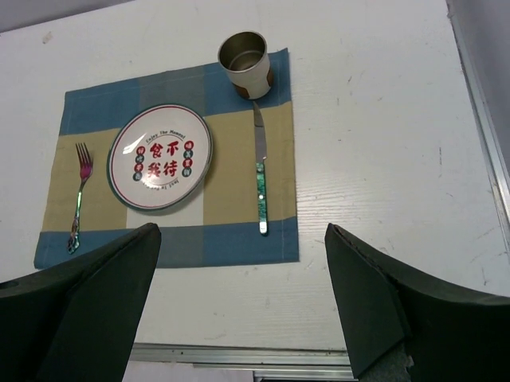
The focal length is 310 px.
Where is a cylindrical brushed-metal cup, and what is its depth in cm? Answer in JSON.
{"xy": [243, 56], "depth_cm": 52.8}
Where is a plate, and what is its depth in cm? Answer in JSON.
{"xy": [160, 154], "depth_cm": 55.2}
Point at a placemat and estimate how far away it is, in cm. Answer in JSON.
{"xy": [209, 230], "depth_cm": 49.1}
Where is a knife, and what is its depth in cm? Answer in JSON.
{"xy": [260, 147], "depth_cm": 51.1}
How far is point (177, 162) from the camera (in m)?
0.538
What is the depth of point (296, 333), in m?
0.422
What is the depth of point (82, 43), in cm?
69.3
